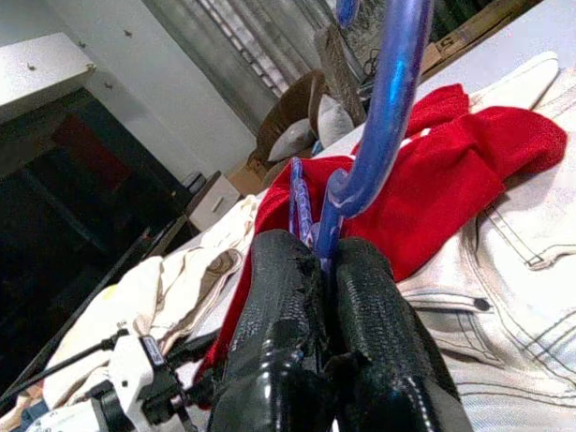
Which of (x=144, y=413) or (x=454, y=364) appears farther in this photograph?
(x=144, y=413)

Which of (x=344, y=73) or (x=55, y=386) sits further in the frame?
(x=344, y=73)

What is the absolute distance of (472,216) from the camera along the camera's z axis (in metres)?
0.27

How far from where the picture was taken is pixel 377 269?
0.252 ft

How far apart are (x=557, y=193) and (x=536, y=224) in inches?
0.99

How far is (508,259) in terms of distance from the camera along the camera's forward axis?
9.24 inches

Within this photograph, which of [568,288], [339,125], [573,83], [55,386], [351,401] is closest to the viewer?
[351,401]

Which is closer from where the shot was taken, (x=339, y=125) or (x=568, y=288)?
(x=568, y=288)

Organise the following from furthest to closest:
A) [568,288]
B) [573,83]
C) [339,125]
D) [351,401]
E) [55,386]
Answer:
[339,125] > [55,386] > [573,83] > [568,288] > [351,401]

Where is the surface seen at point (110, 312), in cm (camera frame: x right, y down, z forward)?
(-30.7, 16.7, 65.1)

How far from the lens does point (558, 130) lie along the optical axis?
269 millimetres

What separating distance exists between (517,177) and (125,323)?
1.848 feet

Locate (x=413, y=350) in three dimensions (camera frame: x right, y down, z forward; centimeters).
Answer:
(2.0, 2.2, 6.0)

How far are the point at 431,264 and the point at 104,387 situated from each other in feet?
0.95

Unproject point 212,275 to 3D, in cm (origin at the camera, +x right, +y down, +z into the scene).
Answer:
(-13.1, 10.4, 65.2)

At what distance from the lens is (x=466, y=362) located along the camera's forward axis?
0.654 ft

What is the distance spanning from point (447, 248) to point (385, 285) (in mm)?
205

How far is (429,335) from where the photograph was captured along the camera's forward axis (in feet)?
0.21

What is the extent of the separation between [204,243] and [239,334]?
28.76 inches

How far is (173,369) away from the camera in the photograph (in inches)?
12.94

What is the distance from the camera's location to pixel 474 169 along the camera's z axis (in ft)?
0.90

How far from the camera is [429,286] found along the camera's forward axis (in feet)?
0.81

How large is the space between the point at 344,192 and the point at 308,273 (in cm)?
1.8
